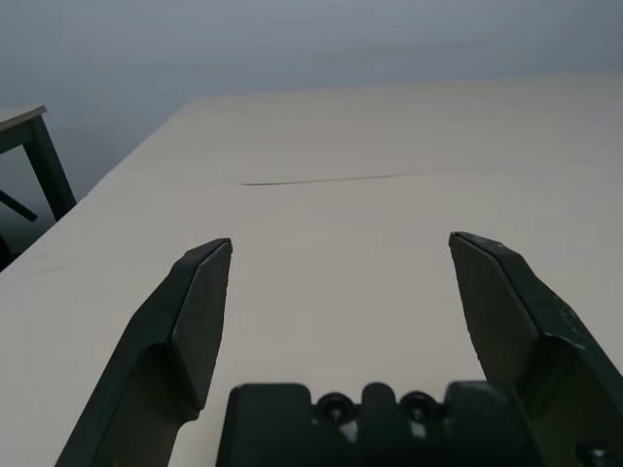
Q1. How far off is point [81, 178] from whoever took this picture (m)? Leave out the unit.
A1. 1.114

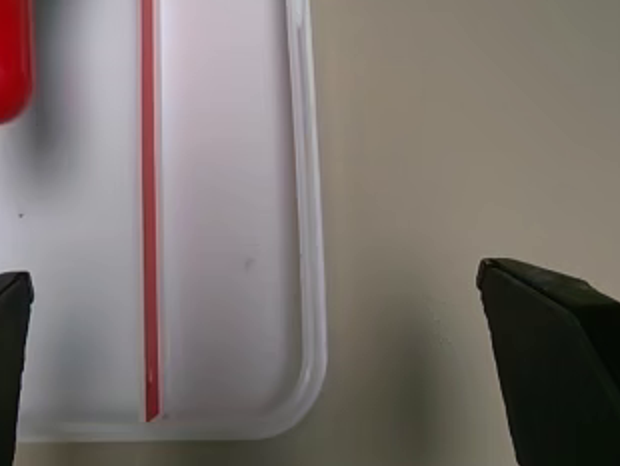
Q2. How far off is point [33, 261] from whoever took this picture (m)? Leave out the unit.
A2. 0.184

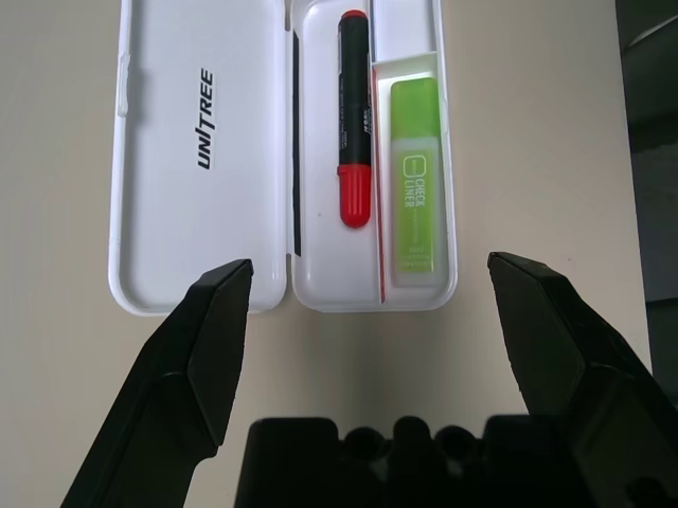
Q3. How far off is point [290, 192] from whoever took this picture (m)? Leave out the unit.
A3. 0.235

